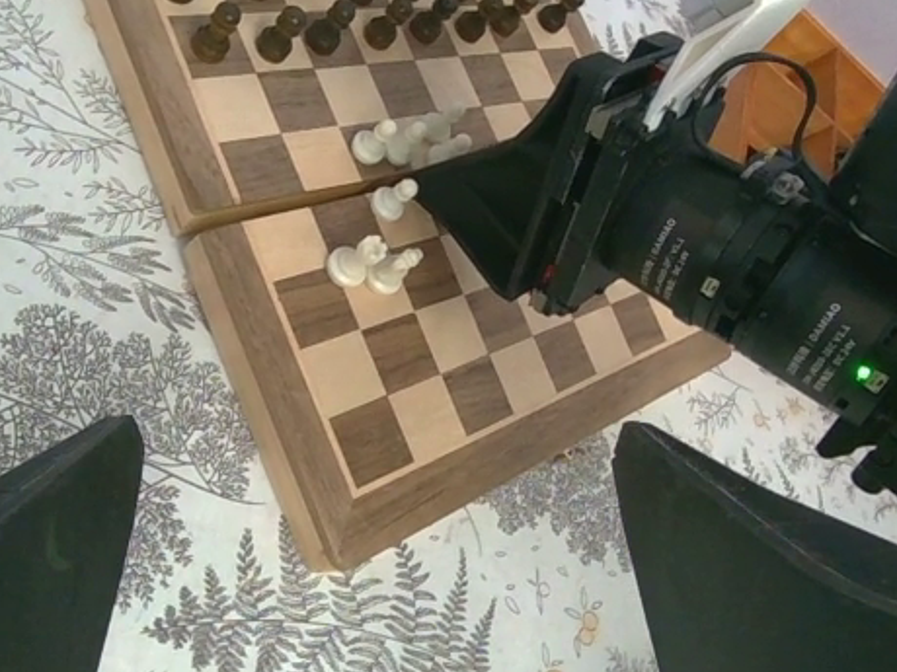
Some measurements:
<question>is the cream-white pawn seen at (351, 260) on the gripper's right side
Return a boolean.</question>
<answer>false</answer>
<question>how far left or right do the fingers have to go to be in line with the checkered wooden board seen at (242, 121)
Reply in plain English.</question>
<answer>My estimate is 62 mm to the left.</answer>
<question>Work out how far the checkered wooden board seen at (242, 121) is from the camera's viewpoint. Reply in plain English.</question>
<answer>Roughly 355 mm.</answer>
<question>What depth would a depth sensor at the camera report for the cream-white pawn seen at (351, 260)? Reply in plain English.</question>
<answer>Its depth is about 356 mm.</answer>
